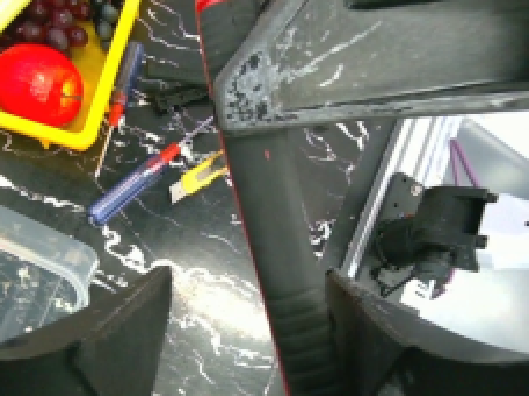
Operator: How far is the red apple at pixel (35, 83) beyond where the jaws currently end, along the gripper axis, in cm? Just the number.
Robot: 23.3
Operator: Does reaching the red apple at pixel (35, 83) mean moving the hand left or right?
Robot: left
